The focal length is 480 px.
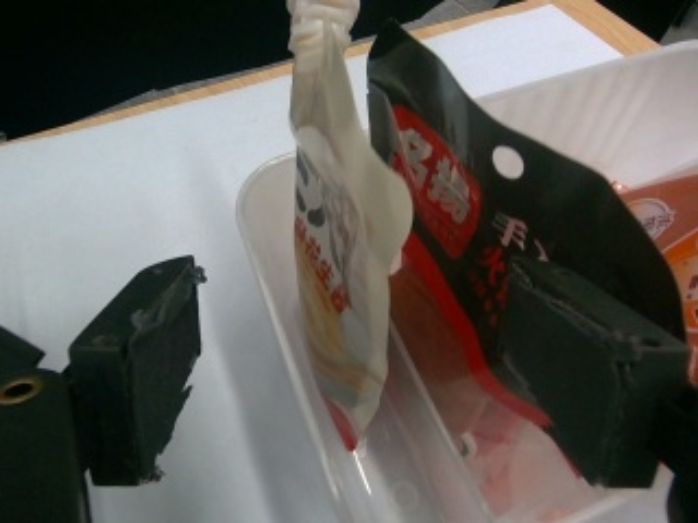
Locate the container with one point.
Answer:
(286,295)

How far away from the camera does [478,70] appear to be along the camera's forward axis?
1.196ft

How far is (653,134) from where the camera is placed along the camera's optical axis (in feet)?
0.835

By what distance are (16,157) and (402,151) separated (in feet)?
0.972

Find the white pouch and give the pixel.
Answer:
[341,249]

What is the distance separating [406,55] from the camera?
0.426 feet

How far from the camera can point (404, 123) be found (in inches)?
5.54

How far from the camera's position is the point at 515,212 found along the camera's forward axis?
11.0cm

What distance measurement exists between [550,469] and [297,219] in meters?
0.112

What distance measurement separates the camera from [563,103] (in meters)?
0.219

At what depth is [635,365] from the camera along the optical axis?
0.068 m

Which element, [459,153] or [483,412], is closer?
[459,153]

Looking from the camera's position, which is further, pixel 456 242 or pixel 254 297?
pixel 254 297

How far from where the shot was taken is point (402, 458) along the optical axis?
0.206 meters

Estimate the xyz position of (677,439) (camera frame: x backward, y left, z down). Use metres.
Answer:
(-0.069, -0.045, 0.025)

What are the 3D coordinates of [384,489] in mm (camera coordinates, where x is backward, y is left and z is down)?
(-199, -15, 95)

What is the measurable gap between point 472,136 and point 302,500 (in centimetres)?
16.0

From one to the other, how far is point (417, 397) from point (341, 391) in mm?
26

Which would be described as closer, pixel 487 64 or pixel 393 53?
pixel 393 53
